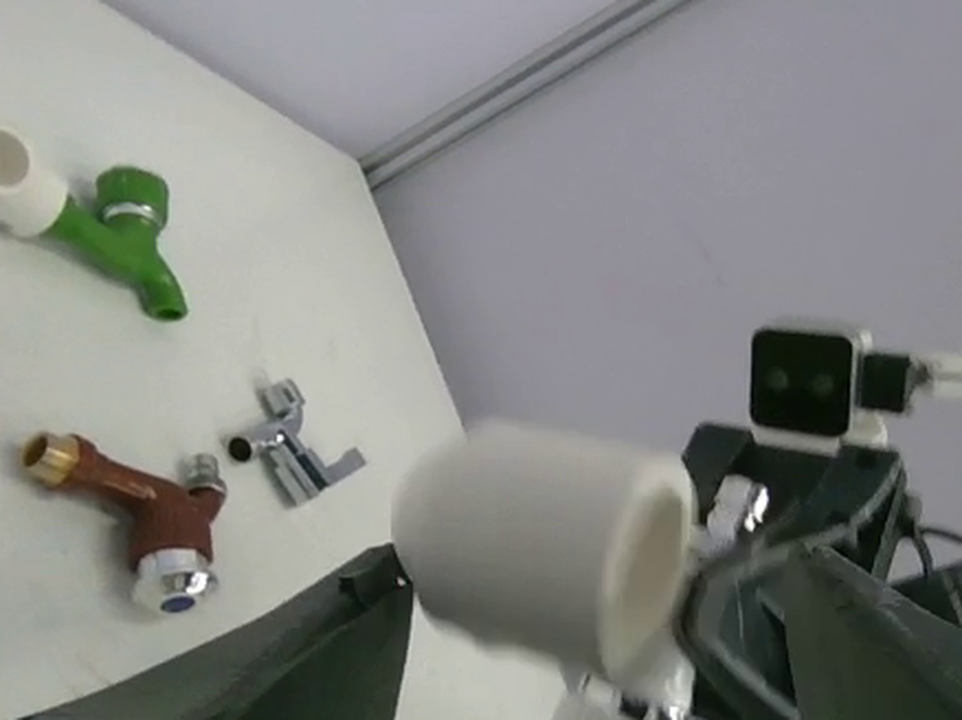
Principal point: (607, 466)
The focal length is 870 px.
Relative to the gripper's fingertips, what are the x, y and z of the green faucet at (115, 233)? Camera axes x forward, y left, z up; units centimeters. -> [32.3, 27.1, 14.5]
